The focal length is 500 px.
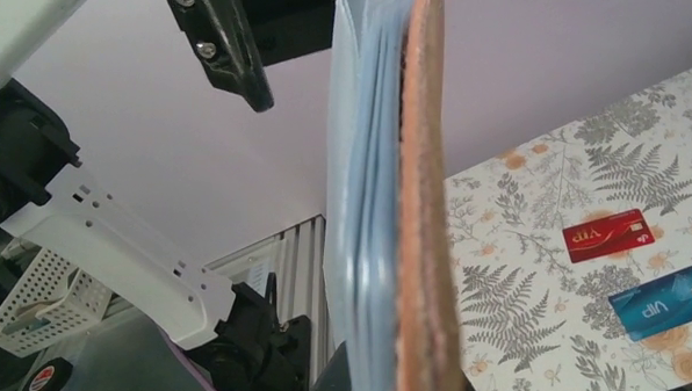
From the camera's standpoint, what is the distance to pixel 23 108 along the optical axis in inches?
15.83

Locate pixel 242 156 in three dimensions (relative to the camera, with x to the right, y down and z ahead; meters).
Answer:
(-0.156, -0.060, 0.770)

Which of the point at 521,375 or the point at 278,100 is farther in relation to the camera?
the point at 278,100

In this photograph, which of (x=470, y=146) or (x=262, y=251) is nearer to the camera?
(x=470, y=146)

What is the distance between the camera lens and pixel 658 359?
0.402 m

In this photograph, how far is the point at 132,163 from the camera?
2.537ft

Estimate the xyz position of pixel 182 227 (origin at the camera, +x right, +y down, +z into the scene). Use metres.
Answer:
(-0.268, 0.053, 0.849)

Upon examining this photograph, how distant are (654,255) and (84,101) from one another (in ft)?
2.423

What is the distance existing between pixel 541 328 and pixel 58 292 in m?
1.012

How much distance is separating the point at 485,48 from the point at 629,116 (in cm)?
21.5

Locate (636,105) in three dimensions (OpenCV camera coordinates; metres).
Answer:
(0.396, -0.123, 0.643)

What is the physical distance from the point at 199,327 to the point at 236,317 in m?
0.040

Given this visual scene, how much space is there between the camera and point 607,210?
0.543m

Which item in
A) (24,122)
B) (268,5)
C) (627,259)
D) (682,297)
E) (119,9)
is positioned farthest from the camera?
(119,9)

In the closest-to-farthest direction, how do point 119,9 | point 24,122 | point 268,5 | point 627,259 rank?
point 268,5, point 24,122, point 627,259, point 119,9

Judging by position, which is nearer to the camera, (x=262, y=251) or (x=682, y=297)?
(x=682, y=297)

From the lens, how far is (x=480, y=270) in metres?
0.576

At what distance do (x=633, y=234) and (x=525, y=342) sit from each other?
0.166 meters

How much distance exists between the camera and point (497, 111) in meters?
0.723

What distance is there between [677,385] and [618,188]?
245mm

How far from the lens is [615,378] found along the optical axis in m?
0.410

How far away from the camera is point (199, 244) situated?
870mm

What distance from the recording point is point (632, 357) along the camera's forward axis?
41.5 cm
